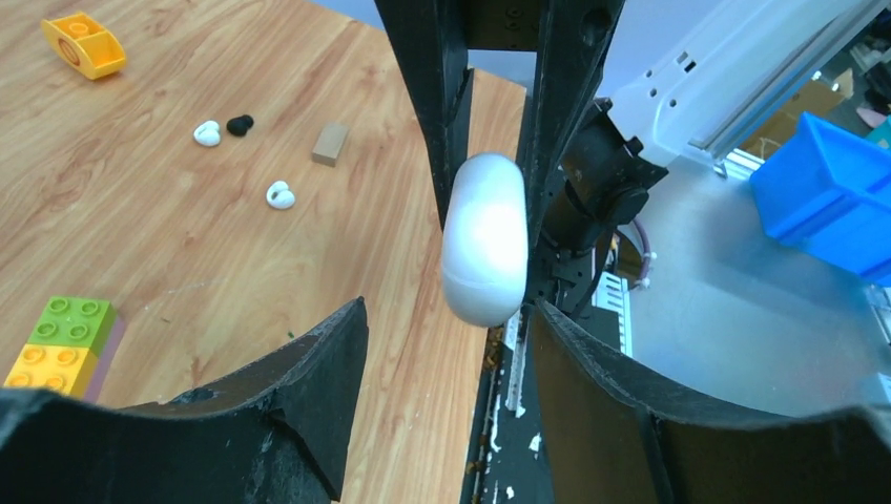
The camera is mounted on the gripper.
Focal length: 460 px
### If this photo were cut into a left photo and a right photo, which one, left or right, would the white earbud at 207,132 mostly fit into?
left

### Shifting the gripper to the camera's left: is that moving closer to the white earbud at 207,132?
yes

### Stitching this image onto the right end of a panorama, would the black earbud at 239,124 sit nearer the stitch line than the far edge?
yes

